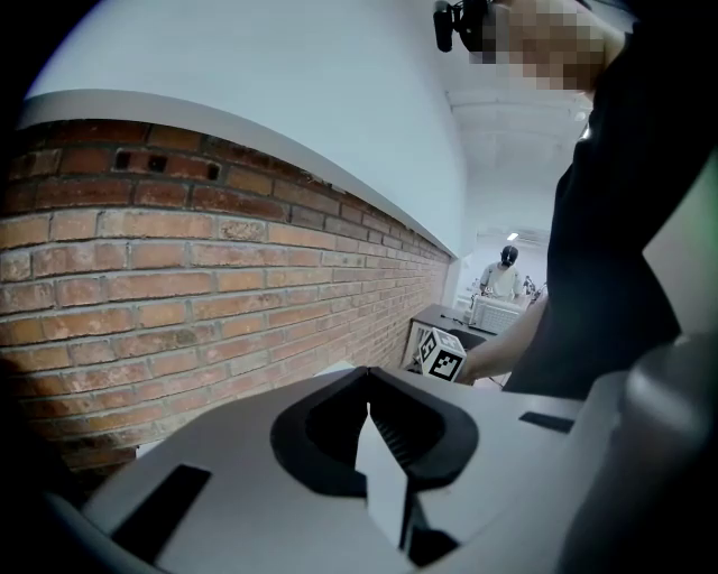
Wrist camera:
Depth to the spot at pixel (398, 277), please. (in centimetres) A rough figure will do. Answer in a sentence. The camera is separated from the spot at pixel (398, 277) by 106 cm.
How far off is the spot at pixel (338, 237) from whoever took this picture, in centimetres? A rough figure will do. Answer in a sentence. The distance from the camera to the spot at pixel (338, 237) comes out to 58 cm.
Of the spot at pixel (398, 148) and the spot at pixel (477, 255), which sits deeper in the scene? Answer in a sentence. Between the spot at pixel (398, 148) and the spot at pixel (477, 255), the object deeper in the scene is the spot at pixel (477, 255).
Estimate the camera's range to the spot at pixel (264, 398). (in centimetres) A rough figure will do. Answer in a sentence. The distance from the camera to the spot at pixel (264, 398) is 7 cm.
